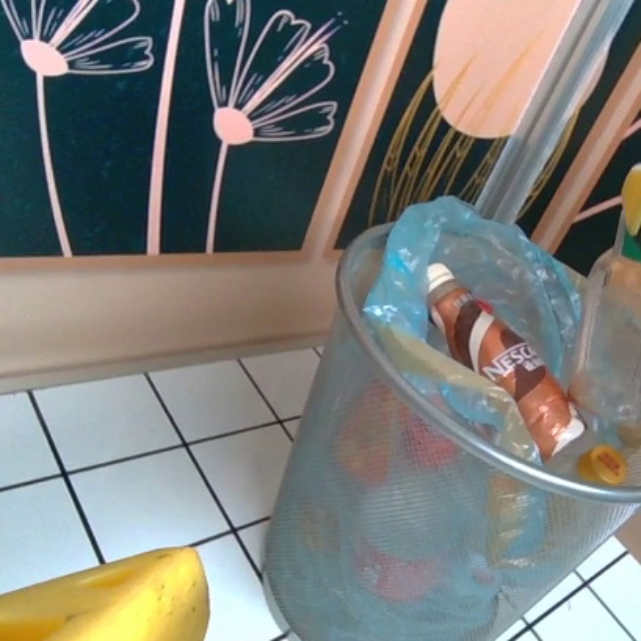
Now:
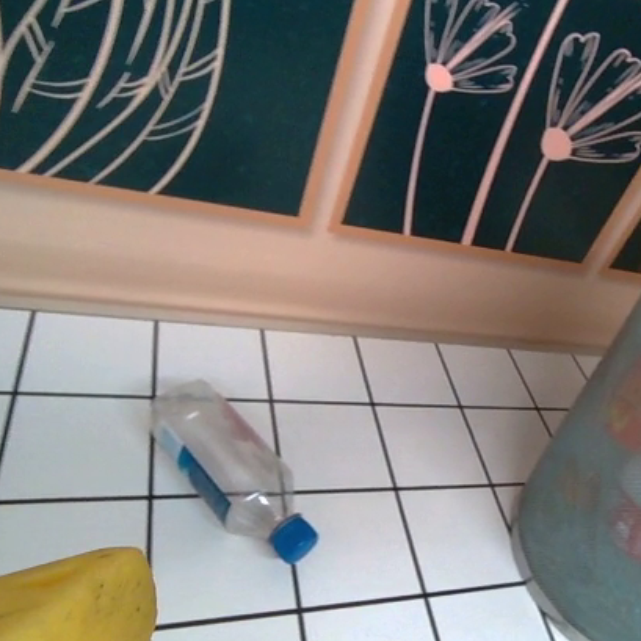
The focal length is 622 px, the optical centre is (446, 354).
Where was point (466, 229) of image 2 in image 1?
[148, 237]
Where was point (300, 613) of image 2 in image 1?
out of view
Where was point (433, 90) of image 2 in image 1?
[40, 74]
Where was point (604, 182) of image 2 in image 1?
[302, 161]
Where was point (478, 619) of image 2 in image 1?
out of view
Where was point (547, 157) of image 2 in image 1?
[226, 142]
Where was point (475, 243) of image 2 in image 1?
[165, 251]
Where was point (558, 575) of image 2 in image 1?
[317, 622]
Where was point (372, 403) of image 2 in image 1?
[63, 473]
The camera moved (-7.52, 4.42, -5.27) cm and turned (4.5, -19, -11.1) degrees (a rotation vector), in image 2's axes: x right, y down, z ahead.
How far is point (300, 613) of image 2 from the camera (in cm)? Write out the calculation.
In image 1: out of view, so can't triangulate
Estimated depth ≈ 44.3 cm
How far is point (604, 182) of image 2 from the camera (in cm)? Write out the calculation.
In image 1: (302, 161)
Lens distortion: small
Corrected for the turn = (302, 161) rotated by (-4.5, 19, 11.1) degrees = (544, 212)
Parallax in x = 544 − 604 = -60 px
Pixels from centre = 544 − 446 = 98 px
Depth = (focal length × move right − pixels from centre × move ahead) ÷ parallax = (622 × (-7.52) − 98 × (-5.27)) ÷ (-60) = (-4677.44 − (-516.46)) ÷ (-60) = -4160.98 ÷ (-60) = 69.3 cm
